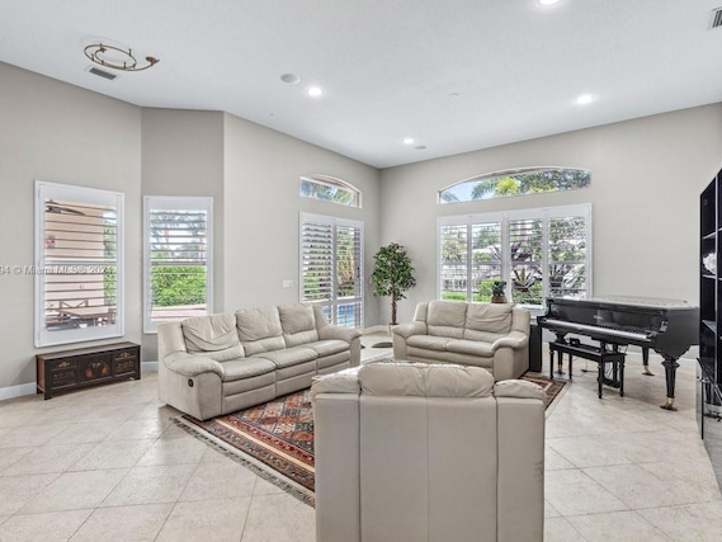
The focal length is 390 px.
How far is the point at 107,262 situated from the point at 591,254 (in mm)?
6914

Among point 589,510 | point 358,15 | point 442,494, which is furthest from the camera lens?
point 358,15

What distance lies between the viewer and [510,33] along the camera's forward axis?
3608 mm

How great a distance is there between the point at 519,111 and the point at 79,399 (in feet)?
21.1

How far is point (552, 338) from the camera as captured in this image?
21.0 ft

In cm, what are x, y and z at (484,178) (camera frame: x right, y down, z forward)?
(228, -172, 729)

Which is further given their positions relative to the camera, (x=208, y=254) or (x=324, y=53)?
(x=208, y=254)

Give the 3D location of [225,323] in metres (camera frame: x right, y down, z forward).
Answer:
(-1.55, 0.59, 4.47)

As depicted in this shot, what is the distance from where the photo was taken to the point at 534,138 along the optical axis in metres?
6.61

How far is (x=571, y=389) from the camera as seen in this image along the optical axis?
4.48 m

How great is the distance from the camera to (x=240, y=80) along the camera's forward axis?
4.53 metres

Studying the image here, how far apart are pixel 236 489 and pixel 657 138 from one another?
22.1ft

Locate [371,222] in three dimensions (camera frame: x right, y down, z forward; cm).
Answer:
(22, -103, 838)

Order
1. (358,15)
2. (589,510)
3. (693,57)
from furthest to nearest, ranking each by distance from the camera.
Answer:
(693,57), (358,15), (589,510)

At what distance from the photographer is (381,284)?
7883 mm

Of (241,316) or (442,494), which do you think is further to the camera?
(241,316)

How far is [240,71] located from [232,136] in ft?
4.45

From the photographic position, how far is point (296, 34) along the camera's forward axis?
3638 mm

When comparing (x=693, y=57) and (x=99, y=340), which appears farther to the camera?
(x=99, y=340)

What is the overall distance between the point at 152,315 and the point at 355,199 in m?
4.40

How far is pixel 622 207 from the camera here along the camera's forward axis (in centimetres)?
589

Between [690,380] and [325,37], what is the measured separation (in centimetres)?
572

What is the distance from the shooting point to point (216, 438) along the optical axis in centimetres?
325
